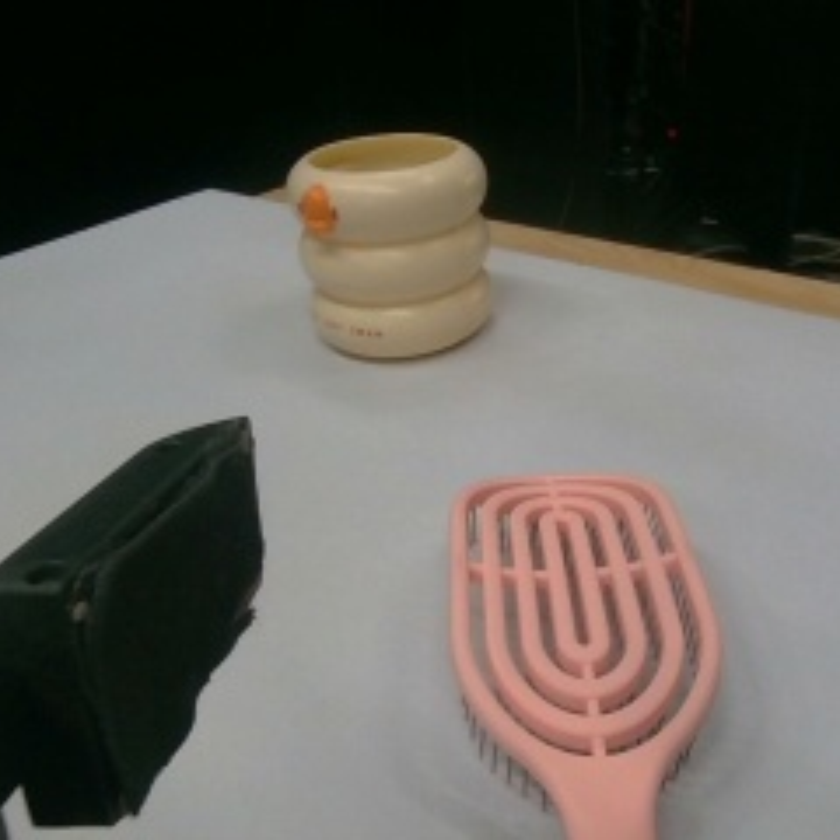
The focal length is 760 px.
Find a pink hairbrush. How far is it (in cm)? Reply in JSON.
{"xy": [582, 617], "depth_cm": 21.7}
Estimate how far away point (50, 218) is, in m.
0.849
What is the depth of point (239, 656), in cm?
24.5
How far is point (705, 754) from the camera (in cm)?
20.8
